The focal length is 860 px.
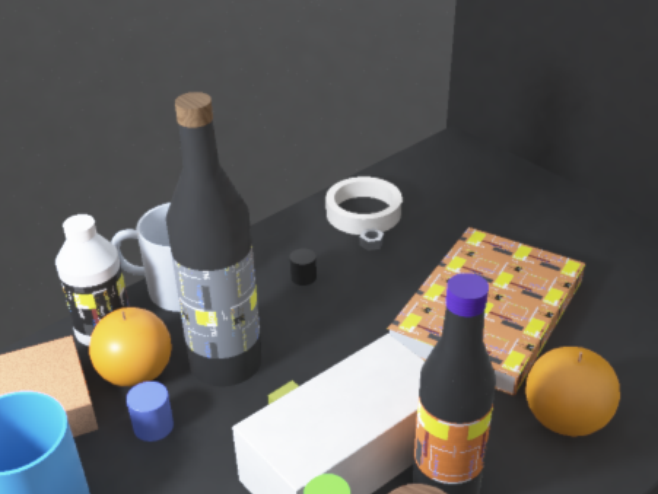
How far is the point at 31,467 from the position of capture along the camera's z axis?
666 millimetres

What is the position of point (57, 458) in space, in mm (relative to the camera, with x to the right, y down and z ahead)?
(-219, 170, 686)

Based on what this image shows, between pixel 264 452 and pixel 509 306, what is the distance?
343 mm

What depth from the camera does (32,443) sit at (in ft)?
2.511

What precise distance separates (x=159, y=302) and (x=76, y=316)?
100mm

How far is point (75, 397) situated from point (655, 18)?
0.742 meters

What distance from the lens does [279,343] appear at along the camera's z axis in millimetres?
918

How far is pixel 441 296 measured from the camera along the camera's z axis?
936 millimetres

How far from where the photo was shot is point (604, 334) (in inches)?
36.28

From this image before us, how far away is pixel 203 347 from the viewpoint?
33.02 inches

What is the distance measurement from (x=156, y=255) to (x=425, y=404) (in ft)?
1.215

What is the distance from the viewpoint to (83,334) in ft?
2.987

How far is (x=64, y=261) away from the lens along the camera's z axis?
86.4 cm

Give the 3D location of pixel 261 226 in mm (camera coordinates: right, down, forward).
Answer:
(-85, -26, 1091)

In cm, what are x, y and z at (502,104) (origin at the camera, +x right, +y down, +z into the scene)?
(23.9, -19.7, 119.8)

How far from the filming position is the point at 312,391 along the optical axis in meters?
0.761
